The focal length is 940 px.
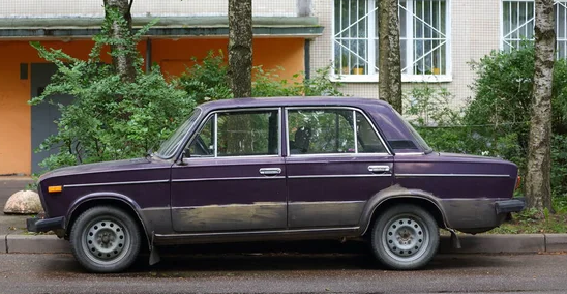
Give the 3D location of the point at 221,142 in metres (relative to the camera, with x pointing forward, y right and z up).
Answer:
(9.24, -0.60, 0.05)

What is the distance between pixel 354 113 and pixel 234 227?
166 centimetres

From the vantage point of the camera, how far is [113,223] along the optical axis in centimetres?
916

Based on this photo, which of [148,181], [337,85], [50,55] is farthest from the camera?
[337,85]

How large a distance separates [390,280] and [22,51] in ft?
42.5

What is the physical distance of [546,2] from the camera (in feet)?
38.6

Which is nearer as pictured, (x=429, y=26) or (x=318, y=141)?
(x=318, y=141)

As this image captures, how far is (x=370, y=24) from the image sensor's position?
765 inches

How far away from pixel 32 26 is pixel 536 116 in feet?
34.1

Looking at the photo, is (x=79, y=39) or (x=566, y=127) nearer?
(x=566, y=127)

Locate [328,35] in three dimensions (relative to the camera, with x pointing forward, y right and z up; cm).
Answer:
(1924, 92, 227)

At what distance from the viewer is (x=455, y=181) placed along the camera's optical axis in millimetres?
9238

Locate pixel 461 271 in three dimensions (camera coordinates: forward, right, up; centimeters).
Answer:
(931, 177, -123)

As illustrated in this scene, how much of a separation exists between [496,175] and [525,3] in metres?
11.6

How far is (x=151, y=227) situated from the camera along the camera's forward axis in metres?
9.05

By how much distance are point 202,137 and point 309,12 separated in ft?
33.8

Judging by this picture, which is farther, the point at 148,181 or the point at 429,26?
the point at 429,26

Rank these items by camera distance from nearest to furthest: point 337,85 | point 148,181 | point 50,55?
point 148,181
point 50,55
point 337,85

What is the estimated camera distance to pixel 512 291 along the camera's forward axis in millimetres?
8179

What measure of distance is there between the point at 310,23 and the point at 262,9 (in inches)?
50.3

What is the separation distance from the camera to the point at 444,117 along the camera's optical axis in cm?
1504

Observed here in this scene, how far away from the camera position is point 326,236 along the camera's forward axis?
9231 millimetres

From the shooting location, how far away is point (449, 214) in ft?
30.3
